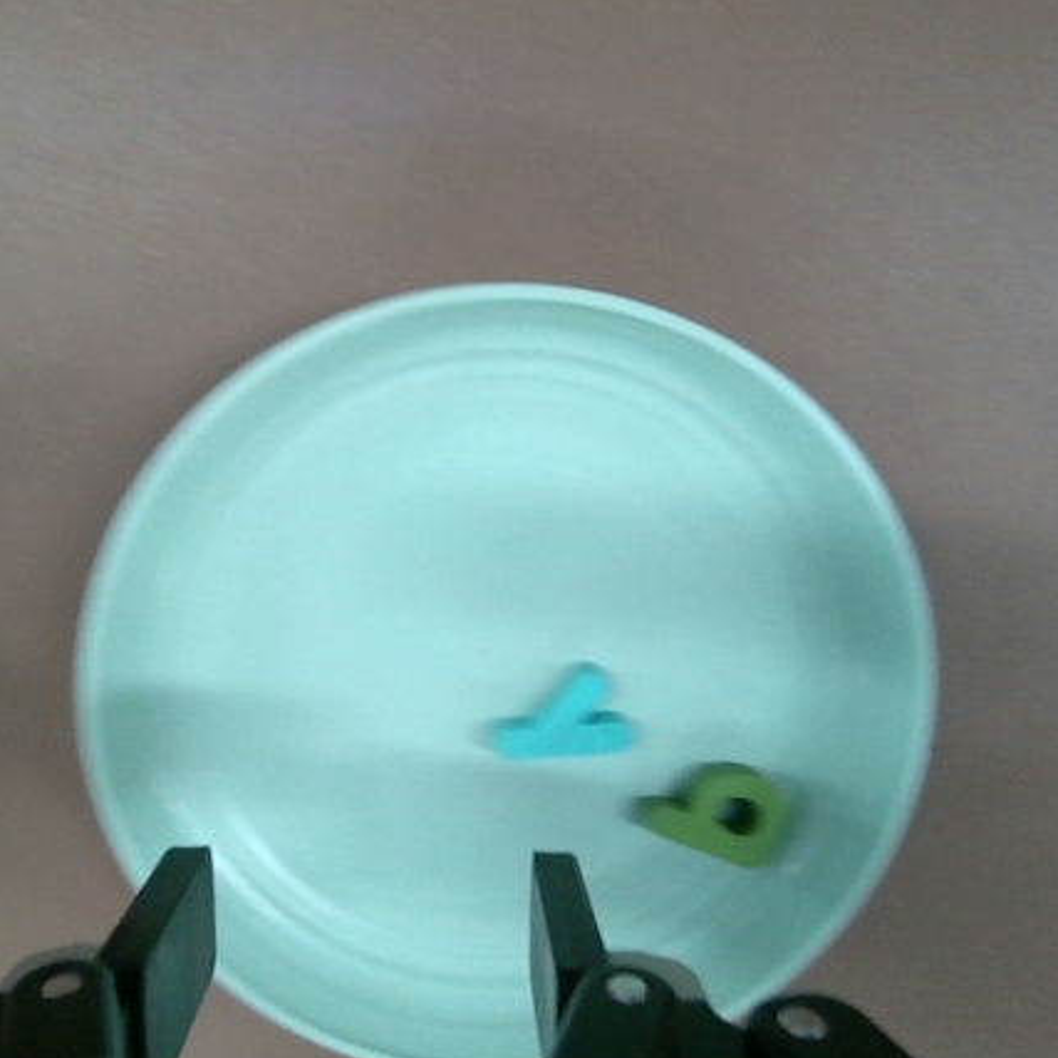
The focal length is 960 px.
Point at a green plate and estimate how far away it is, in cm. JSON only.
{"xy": [459, 476], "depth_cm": 23.0}
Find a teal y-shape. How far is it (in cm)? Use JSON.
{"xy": [563, 727], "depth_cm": 24.1}
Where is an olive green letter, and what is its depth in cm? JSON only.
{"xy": [724, 811], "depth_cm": 24.7}
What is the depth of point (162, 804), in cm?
23.9
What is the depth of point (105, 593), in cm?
21.8
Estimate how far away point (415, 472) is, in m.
0.230
